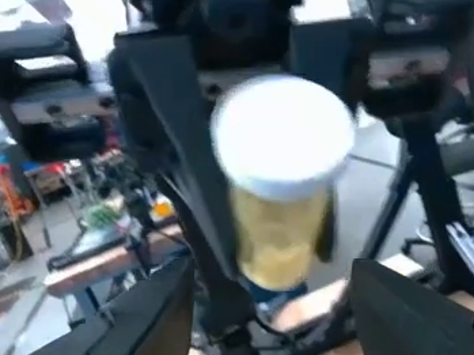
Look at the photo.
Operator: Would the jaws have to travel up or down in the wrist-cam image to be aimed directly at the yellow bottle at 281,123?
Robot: up
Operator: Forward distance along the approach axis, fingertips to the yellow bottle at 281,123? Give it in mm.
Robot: 13
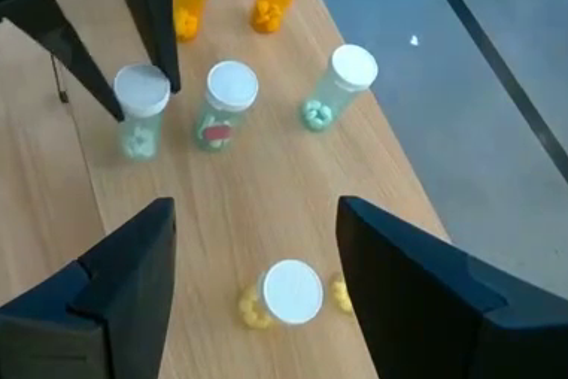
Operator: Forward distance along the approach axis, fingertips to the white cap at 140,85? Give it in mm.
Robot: 124
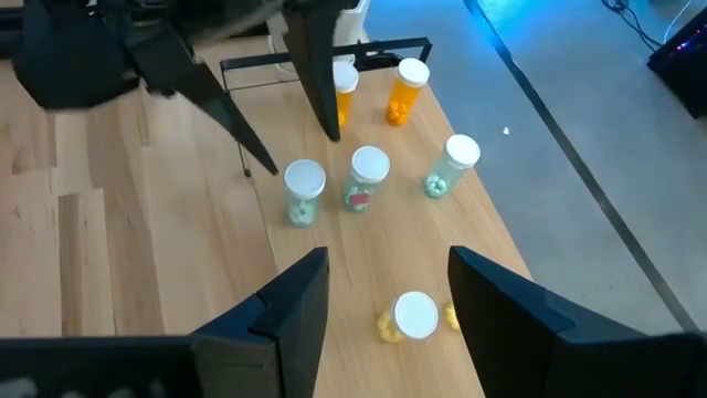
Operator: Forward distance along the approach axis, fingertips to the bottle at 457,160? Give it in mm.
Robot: 162
